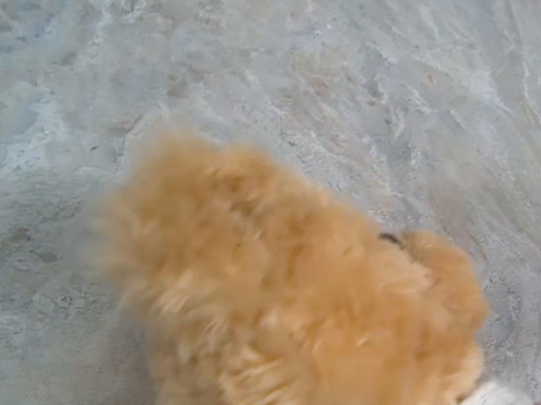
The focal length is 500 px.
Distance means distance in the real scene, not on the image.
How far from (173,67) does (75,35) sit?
0.047 m

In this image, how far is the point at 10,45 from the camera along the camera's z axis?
0.990ft

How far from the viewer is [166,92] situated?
0.316m

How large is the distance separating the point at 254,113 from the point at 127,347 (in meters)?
0.157

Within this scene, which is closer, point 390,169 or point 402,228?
point 402,228

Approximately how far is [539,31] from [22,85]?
541 mm

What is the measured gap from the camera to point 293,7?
1.344ft

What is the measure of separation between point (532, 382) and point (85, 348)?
0.239m

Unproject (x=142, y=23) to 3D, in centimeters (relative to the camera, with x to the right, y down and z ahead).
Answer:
(-6.8, -9.5, 34.2)

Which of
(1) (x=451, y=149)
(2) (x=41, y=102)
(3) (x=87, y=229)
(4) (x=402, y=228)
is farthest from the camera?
(1) (x=451, y=149)

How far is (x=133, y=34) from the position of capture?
1.097 feet

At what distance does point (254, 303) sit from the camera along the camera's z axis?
129 millimetres

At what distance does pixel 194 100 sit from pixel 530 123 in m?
0.310

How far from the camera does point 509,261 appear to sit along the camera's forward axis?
327 mm

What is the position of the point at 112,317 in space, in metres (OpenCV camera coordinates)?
(-0.062, 0.046, 0.231)

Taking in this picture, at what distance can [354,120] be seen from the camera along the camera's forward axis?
0.357m

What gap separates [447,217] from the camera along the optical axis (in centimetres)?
33.1

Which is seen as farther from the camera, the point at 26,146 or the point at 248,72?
the point at 248,72

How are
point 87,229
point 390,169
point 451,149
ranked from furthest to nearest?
point 451,149
point 390,169
point 87,229

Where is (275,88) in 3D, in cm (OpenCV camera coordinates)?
(0.7, -6.7, 34.9)

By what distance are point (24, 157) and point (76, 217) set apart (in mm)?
35

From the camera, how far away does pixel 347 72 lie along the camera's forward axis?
0.388 meters

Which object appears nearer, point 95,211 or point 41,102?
point 95,211
